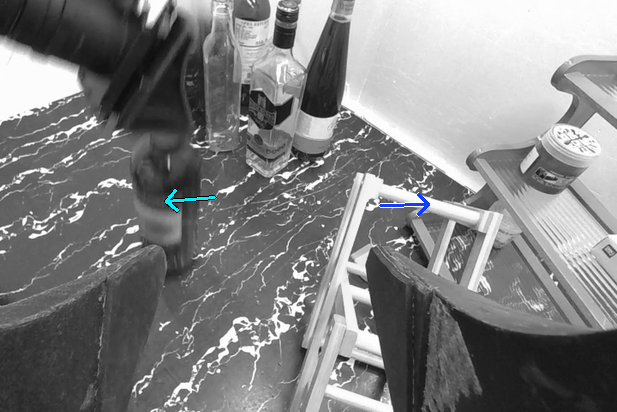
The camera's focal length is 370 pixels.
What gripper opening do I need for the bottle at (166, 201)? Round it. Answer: Roughly 0.07 m.
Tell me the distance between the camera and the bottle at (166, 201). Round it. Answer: Roughly 0.38 m.
